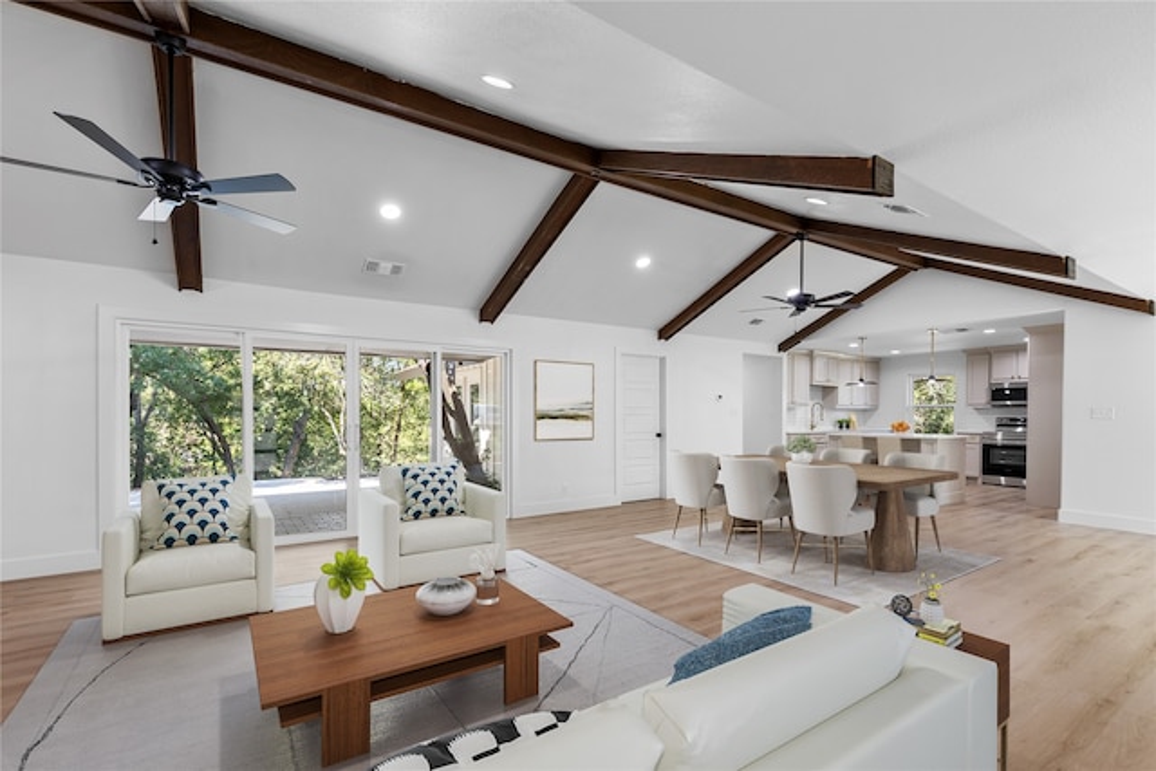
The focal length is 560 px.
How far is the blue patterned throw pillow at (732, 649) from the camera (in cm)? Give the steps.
Endpoints: (673, 666), (812, 611)
True size: about 37.7 cm
Apparent size = sqrt((812 - 673)^2 + (666 - 611)^2) = 149 px
Depth = focal length * true size / apparent size = 560 * 37.7 / 149 = 141.7 cm
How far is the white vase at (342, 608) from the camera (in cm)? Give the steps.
Endpoints: (327, 577), (328, 633)
True size: about 22.9 cm
Apparent size = sqrt((328 - 327)^2 + (633 - 577)^2) = 56 px
Depth = focal length * true size / apparent size = 560 * 22.9 / 56 = 229.0 cm
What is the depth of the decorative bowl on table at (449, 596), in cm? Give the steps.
Endpoints: (415, 598), (476, 591)
True size: about 27.5 cm
Apparent size = sqrt((476 - 415)^2 + (598 - 591)^2) = 61 px
Depth = focal length * true size / apparent size = 560 * 27.5 / 61 = 252.5 cm
